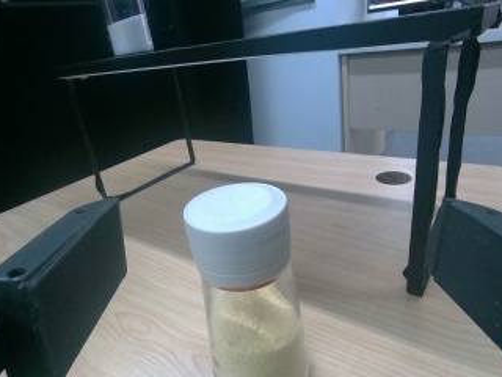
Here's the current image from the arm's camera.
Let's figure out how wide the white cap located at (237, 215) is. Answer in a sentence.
The estimated width of the white cap located at (237, 215) is 62 mm.
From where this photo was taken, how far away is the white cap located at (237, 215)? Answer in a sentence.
The depth of the white cap located at (237, 215) is 205 mm.
